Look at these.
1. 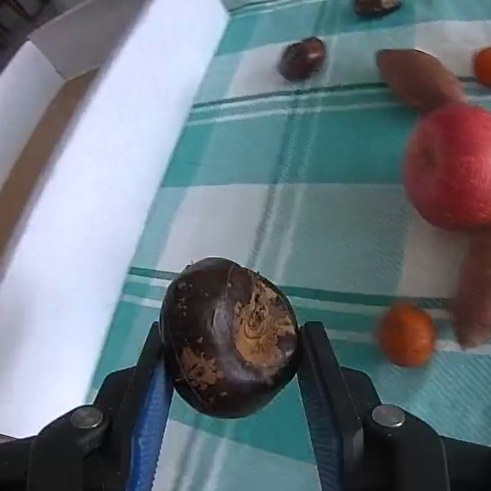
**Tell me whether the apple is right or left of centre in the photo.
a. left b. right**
b

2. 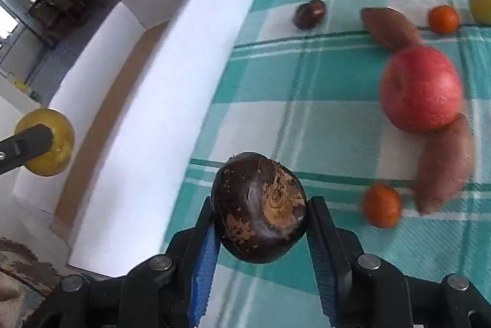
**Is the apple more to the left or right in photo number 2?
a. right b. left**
a

